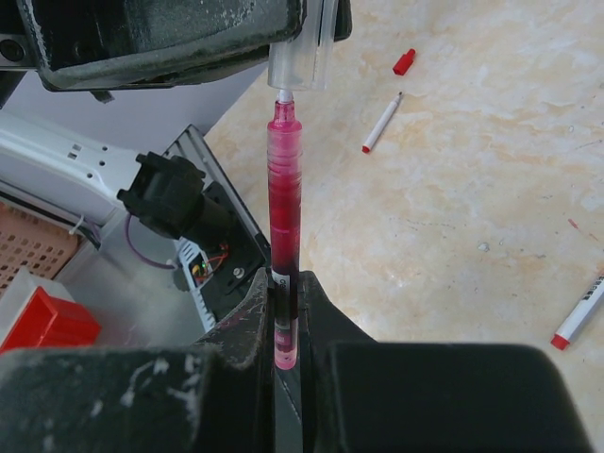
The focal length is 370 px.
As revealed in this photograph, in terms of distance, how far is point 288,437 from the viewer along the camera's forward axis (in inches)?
13.51

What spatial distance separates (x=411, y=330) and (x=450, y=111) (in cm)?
23.9

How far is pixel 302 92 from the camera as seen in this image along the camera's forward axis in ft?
1.879

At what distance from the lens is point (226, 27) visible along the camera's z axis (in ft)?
0.269

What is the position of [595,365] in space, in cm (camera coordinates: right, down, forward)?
(19.9, 9.2, 24.8)

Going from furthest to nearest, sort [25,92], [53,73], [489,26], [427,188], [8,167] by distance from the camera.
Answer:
[8,167] → [25,92] → [489,26] → [427,188] → [53,73]

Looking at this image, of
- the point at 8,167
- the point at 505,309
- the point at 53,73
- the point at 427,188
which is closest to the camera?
the point at 53,73

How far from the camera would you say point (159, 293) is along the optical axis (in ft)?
1.810

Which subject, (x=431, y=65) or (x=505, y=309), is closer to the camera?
(x=505, y=309)

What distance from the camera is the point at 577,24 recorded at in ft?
1.183

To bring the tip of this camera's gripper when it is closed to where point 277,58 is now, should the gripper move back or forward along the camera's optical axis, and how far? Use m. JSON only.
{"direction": "back", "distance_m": 0.064}

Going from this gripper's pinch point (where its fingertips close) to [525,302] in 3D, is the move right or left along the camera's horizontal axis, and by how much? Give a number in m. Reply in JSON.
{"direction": "right", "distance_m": 0.179}

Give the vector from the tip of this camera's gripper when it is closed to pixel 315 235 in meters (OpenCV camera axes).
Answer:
(0.020, -0.013, 0.288)

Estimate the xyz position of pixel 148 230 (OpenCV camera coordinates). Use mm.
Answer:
(-271, 2, 651)

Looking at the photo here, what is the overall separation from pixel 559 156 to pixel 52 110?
2.352 ft

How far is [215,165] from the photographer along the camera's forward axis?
0.622 m

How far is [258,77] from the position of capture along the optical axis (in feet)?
2.207

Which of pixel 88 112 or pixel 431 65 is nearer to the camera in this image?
pixel 431 65

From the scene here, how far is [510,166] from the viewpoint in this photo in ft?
1.111

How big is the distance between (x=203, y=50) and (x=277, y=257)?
0.064 metres

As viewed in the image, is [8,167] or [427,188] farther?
[8,167]

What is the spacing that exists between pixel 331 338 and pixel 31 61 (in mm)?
120

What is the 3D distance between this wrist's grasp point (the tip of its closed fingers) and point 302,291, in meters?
0.026

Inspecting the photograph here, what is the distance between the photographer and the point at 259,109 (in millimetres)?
625

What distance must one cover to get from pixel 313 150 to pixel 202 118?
1.114 feet

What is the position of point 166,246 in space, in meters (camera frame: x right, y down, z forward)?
(-0.219, 0.028, 0.597)

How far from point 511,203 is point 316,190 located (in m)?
0.221
